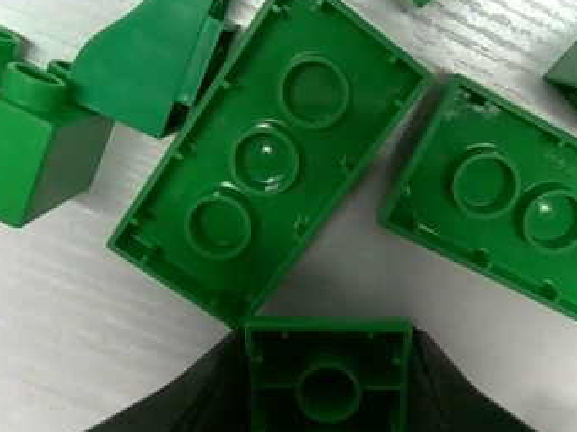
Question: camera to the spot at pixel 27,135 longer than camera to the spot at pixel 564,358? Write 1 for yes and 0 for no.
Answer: 0

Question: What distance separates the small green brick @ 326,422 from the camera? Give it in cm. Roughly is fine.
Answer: 13 cm

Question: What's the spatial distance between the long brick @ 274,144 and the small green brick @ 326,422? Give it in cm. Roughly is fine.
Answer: 6 cm

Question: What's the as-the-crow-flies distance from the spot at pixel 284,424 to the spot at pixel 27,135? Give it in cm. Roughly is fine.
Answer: 7 cm

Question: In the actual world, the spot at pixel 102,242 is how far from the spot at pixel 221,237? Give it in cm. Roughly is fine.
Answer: 3 cm

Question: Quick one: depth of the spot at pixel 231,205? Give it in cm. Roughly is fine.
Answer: 13 cm

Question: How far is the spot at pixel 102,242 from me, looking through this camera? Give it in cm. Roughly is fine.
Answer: 15 cm

